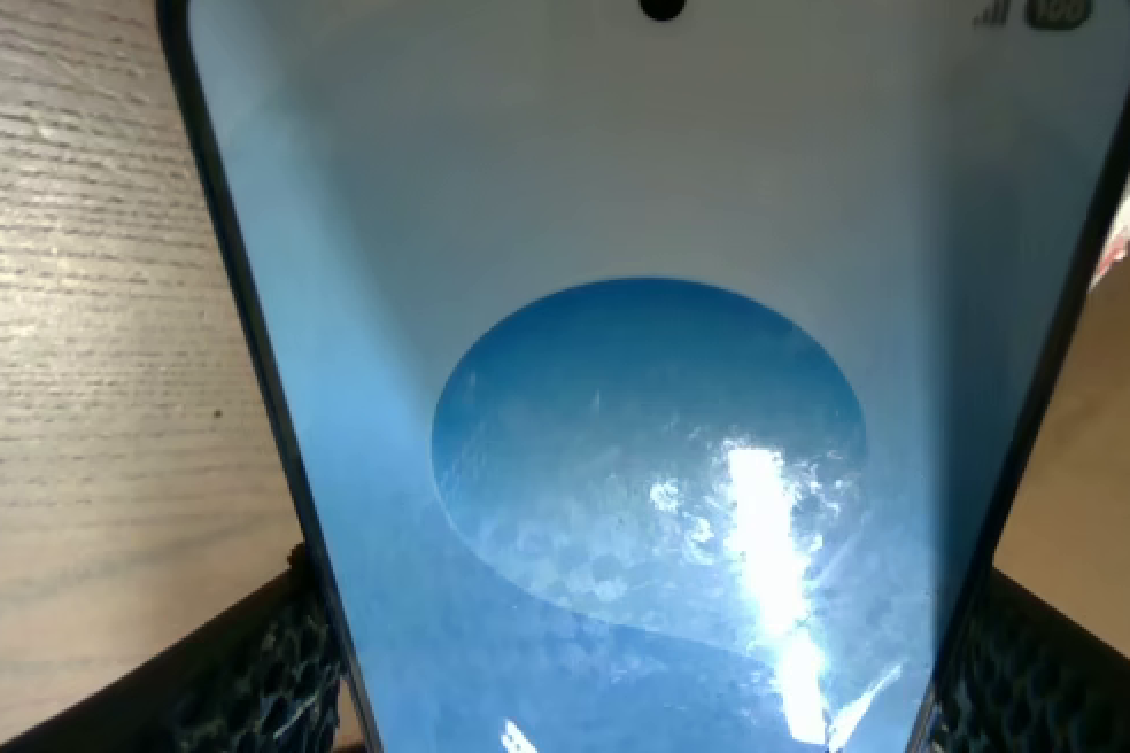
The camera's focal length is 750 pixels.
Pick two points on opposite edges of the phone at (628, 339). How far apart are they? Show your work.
True span ≈ 8.0 cm
Edges: (251, 339), (1066, 339)
Apparent span = 1066 − 251 = 815 px
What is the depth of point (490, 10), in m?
0.060
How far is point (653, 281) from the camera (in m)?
0.071
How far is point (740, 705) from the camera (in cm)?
9.5
